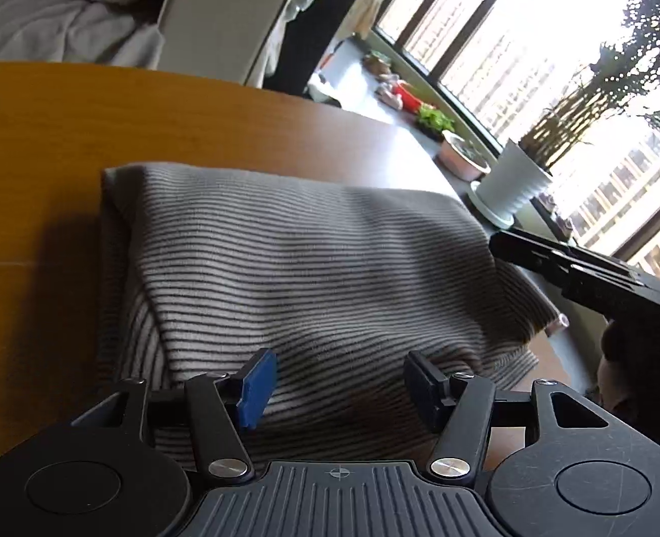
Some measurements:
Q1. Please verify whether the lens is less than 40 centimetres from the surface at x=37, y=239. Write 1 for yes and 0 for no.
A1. 1

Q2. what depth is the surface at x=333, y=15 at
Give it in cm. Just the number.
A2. 113

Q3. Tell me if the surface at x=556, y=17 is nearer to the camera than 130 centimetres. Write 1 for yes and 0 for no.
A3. 0

